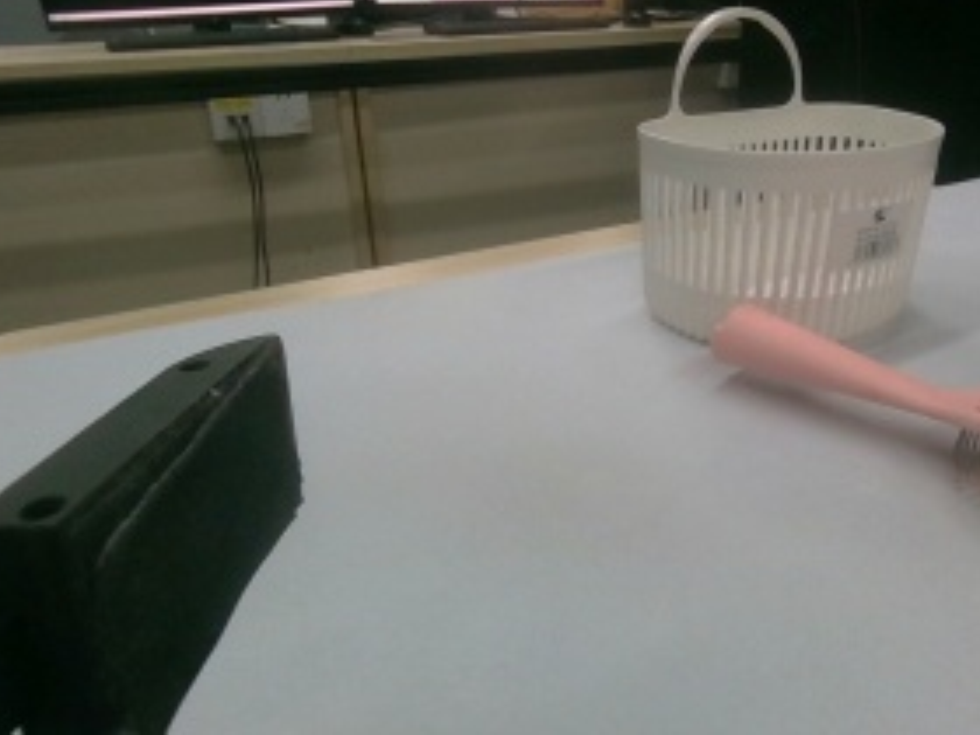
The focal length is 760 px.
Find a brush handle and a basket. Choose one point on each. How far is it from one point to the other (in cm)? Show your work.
Brush handle: pixel (855, 372), depth: about 30.3 cm
Basket: pixel (785, 218), depth: about 34.1 cm
Offset in the image plane: about 6.9 cm
Depth offset = 34.1 - 30.3 = 3.8 cm
Straight-line distance = sqrt(offset in the image plane^2 + depth offset^2) = sqrt(6.9^2 + 3.8^2) = 7.9 cm
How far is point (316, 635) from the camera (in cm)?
21.9
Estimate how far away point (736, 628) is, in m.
0.219
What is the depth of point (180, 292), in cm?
140.6
